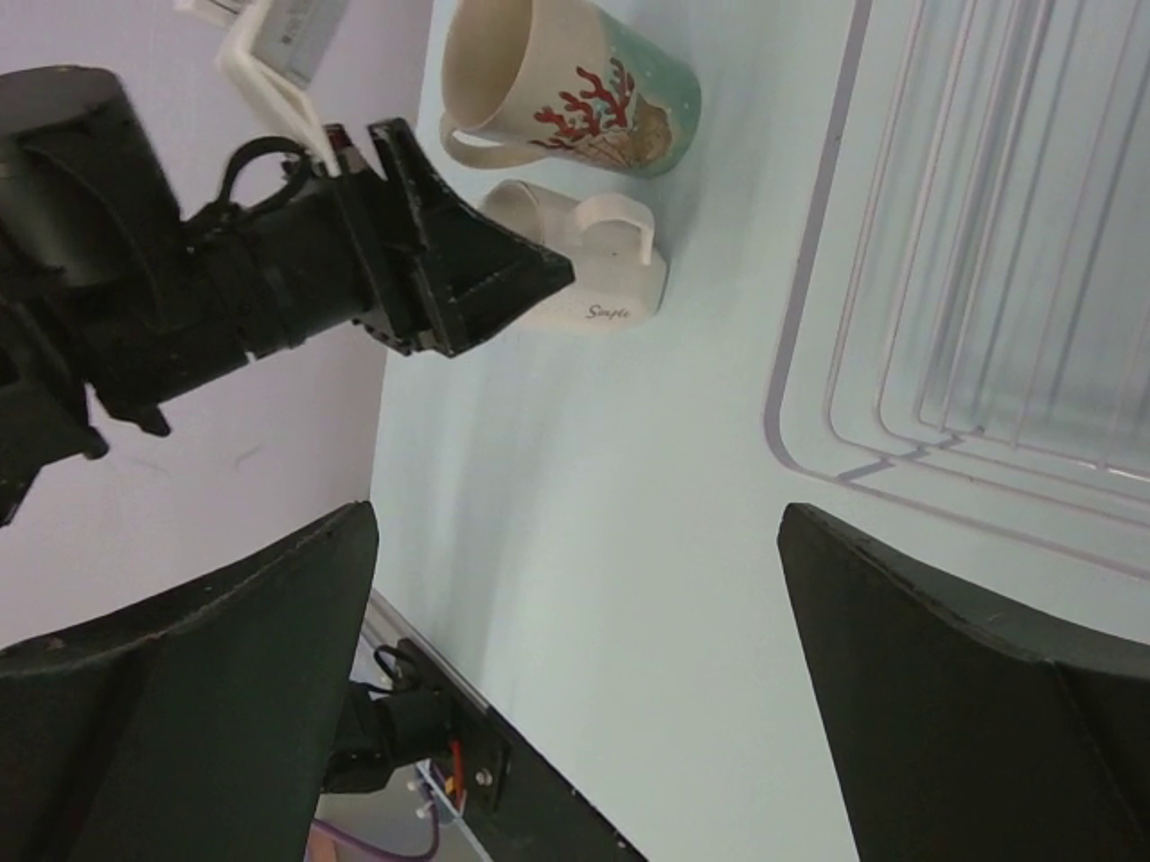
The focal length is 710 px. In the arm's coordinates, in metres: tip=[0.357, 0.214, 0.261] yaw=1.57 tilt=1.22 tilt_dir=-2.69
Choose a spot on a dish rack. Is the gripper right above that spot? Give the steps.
Dish rack: pixel (960, 378)
Spot straight below the gripper: (1006, 512)
Error right in the picture ≈ -0.014 m
Error up in the picture ≈ 0.061 m
Picture right, in the arm's axes = (cos(yaw), sin(yaw)) = (cos(1.57), sin(1.57)) = (0.001, 1.000)
Picture up, in the arm's axes = (-sin(yaw), cos(yaw)) = (-1.000, 0.001)
Move = error right × picture right + error up × picture up = -0.014 × (0.001, 1.000) + 0.061 × (-1.000, 0.001) = (-0.061, -0.014) m
Target = tip + move = (0.357, 0.214) + (-0.061, -0.014) = (0.296, 0.200) m
Distance to move = √((-0.061)² + (-0.014)²) = 0.063 m
Lined up (within 0.02 m)? 0.063 ≥ 0.02, so no
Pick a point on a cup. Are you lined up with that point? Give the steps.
Cup: pixel (545, 76)
Spot straight below the gripper: (1006, 512)
Error right in the picture ≈ -0.149 m
Error up in the picture ≈ 0.223 m
Picture right, in the arm's axes = (cos(yaw), sin(yaw)) = (cos(1.57), sin(1.57)) = (0.001, 1.000)
Picture up, in the arm's axes = (-sin(yaw), cos(yaw)) = (-1.000, 0.001)
Move = error right × picture right + error up × picture up = -0.149 × (0.001, 1.000) + 0.223 × (-1.000, 0.001) = (-0.223, -0.149) m
Target = tip + move = (0.357, 0.214) + (-0.223, -0.149) = (0.134, 0.065) m
Distance to move = √((-0.223)² + (-0.149)²) = 0.268 m
Lined up (within 0.02 m)? 0.268 ≥ 0.02, so no
